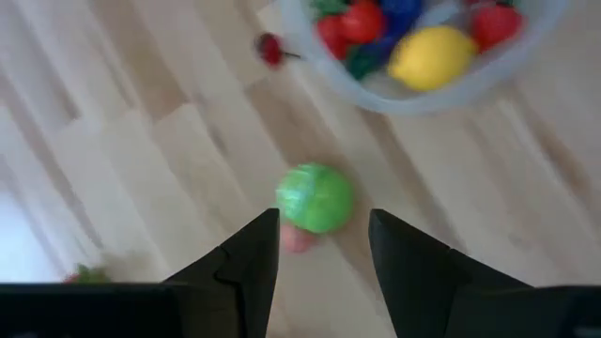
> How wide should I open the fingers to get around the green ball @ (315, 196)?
About 56mm.
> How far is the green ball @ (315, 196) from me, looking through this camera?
About 206mm.
